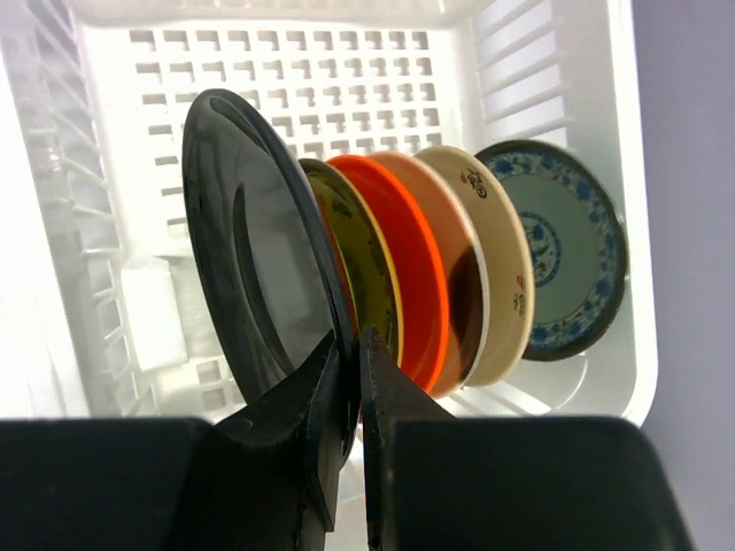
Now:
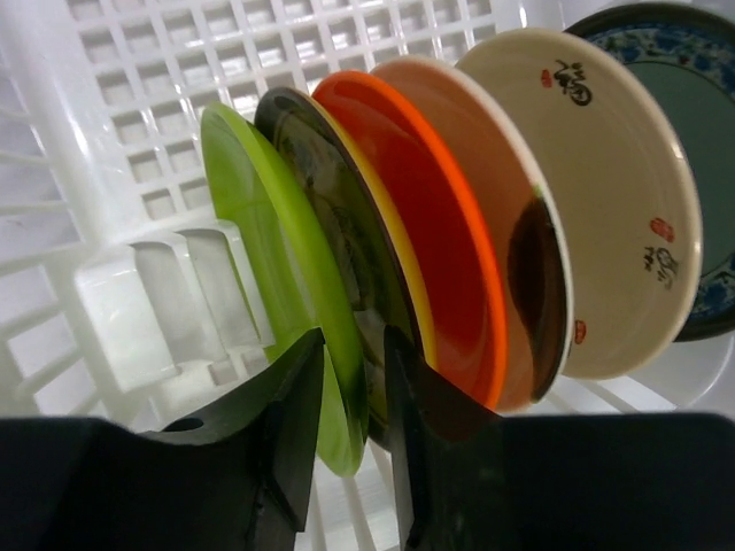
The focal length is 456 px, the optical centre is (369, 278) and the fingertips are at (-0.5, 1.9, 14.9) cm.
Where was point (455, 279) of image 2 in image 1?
[419, 292]
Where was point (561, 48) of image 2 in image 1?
[468, 162]
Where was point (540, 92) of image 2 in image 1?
[460, 185]
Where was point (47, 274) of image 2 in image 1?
[111, 268]
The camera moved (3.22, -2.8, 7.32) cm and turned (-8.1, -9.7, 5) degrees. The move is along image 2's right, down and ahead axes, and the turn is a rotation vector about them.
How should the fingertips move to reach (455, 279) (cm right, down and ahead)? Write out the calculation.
Match in image 1: (419, 292)
Lens distortion: small
Without the rotation = (419, 292) rotated by (8.1, 9.7, -5) degrees = (498, 219)
Disparity in y = 219 - 279 = -60 px
Pixels from centre = 219 - 278 = -59 px
Depth = (focal length × move down - pixels from centre × move ahead) / disparity = (456 × (-2.8) - (-59) × 7.32) / (-60) = (-1276.8 - (-431.88)) / (-60) = -844.92 / (-60) = 14.1 cm
Right of the camera = (x - centre x) × depth / focal length = (455 - 369) × 14.1 / 456 = 2.7 cm
Down from the camera = (y - centre y) × depth / focal length = (279 - 278) × 14.1 / 456 = 0.0 cm
Offset = (right, down, depth) - fingertips = (2.7, 0.0, 14.1) - (-0.5, 1.9, 14.9) = (3.2, -1.9, -0.8) cm
Would closing now pinch that exact spot? maybe
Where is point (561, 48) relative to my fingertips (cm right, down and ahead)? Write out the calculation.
Match in image 1: (468, 162)
Lens distortion: too large to triangulate
Depth ≈ 15.7 cm
Right of the camera = (x - centre x) × depth / focal length = (561 - 369) × 15.7 / 456 = 6.6 cm
Down from the camera = (y - centre y) × depth / focal length = (48 - 278) × 15.7 / 456 = -7.9 cm
Offset = (right, down, depth) - fingertips = (6.6, -7.9, 15.7) - (-0.5, 1.9, 14.9) = (7.1, -9.8, 0.8) cm
Would closing now pinch that exact spot? no
